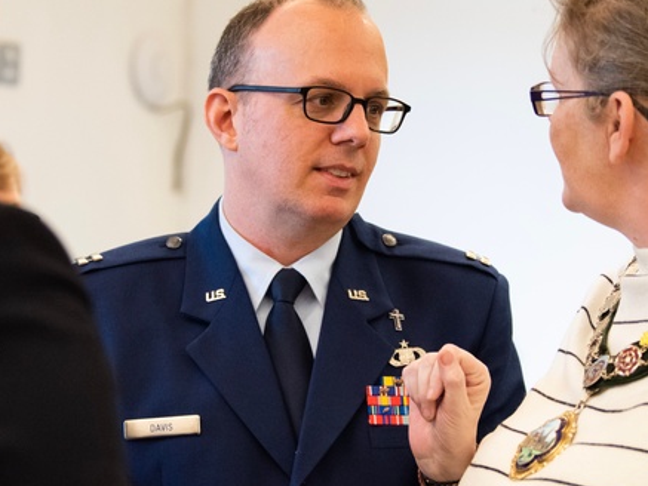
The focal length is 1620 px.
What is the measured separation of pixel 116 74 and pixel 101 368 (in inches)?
200

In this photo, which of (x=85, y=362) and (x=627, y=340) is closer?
(x=85, y=362)

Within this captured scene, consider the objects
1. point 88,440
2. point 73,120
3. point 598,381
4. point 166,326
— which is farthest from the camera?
point 73,120

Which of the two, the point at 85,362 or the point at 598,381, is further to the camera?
the point at 598,381

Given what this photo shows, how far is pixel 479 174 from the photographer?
232 inches

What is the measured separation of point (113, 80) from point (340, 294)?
12.6ft

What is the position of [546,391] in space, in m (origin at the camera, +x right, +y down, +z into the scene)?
(0.29, 0.20, 2.14)

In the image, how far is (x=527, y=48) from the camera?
5.86 metres

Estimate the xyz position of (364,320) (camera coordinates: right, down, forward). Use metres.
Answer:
(0.06, 0.12, 2.41)

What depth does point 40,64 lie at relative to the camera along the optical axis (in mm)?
5768

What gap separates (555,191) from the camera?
577cm

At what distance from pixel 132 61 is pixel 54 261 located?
515cm

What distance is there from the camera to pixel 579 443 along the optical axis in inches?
77.6

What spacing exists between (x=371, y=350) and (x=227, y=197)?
0.34 metres

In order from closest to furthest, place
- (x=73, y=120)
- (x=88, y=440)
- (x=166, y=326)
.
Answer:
(x=88, y=440) < (x=166, y=326) < (x=73, y=120)

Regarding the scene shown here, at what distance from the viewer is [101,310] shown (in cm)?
240

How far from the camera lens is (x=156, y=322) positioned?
2.41 meters

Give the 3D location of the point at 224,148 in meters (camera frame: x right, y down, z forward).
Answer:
(-0.16, -0.15, 2.61)

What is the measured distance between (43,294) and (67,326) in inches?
1.1

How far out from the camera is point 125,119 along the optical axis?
6165 mm

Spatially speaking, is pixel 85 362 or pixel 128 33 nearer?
pixel 85 362

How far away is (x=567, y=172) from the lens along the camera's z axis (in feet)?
7.16

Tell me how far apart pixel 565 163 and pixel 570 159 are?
0.02 meters
